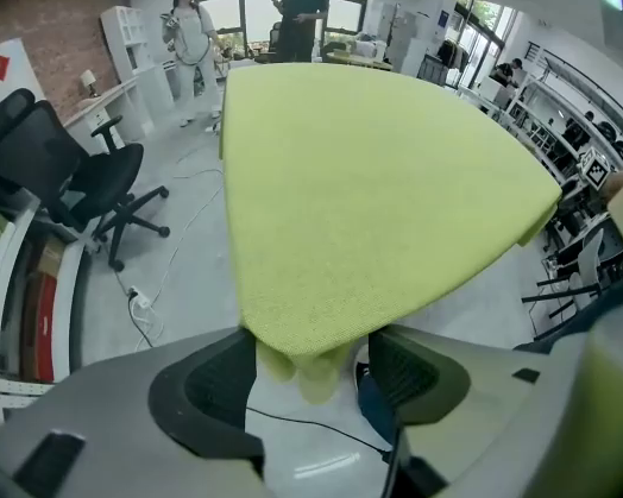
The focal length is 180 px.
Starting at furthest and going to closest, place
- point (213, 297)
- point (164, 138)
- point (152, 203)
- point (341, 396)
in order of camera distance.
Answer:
point (164, 138) > point (152, 203) > point (213, 297) > point (341, 396)

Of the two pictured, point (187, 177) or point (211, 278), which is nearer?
point (211, 278)

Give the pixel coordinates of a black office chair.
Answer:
[62, 176]

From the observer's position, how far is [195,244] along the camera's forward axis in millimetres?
1489

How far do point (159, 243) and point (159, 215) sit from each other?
364mm

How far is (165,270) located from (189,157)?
1.652 meters

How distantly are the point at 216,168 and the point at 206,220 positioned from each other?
0.813 metres

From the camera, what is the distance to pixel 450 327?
1261 millimetres

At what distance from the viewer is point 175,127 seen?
248.5cm

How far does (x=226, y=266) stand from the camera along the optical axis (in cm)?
142.1

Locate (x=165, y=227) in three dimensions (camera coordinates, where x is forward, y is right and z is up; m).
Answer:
(1.470, -1.384, 0.186)

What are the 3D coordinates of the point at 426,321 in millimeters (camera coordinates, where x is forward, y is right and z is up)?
(1290, 924, -602)

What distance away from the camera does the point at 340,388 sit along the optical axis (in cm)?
102.1

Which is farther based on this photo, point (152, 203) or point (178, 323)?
point (152, 203)

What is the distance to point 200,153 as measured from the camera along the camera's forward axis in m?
2.101

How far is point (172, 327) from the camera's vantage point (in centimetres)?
114.1

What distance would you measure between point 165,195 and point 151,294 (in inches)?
44.40

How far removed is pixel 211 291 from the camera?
131.1 centimetres
